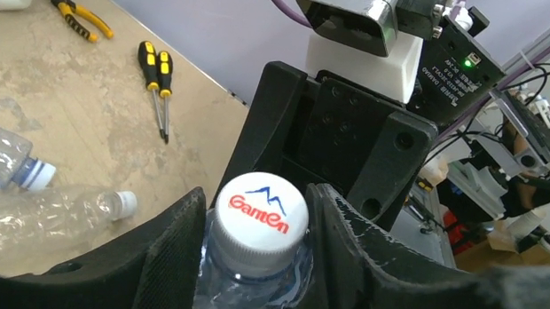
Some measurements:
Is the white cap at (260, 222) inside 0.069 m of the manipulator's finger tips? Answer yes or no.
yes

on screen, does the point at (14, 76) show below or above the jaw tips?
above

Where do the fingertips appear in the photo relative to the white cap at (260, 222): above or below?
above

